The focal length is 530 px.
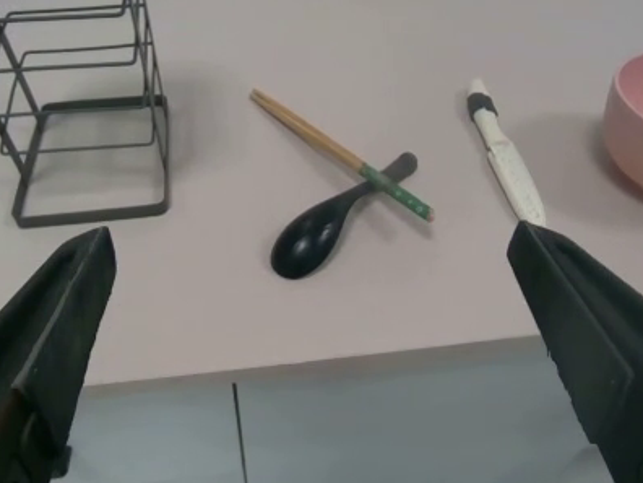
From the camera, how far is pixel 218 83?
0.525m

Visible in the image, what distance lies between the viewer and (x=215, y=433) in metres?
0.424

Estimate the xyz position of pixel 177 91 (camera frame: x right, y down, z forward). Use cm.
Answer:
(-14.0, -14.4, 50.9)

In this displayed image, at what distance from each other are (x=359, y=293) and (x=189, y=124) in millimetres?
231

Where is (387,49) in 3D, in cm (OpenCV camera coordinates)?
(7.0, -21.1, 60.3)

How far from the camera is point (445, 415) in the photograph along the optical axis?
48.3 cm

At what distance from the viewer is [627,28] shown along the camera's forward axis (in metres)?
0.705

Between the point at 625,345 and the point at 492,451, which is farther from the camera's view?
the point at 492,451

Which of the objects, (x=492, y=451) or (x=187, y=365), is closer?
(x=187, y=365)

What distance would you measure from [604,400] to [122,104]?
474 mm

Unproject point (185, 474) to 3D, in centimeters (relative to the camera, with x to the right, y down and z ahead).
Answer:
(-13.1, 22.4, 48.9)

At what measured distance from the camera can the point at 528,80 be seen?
58.4cm

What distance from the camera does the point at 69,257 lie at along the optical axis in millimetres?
106

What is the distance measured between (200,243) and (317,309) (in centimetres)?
9.9

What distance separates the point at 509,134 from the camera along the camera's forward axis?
0.509m

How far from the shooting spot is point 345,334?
0.334m

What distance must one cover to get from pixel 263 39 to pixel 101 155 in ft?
0.837

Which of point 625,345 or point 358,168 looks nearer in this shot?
point 625,345

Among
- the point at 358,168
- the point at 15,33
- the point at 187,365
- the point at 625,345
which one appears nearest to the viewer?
the point at 625,345

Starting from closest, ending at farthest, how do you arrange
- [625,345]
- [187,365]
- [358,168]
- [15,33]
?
[625,345] → [187,365] → [358,168] → [15,33]

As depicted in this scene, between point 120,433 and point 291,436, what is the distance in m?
0.146

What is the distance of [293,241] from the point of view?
362 mm

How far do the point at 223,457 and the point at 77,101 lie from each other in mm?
356
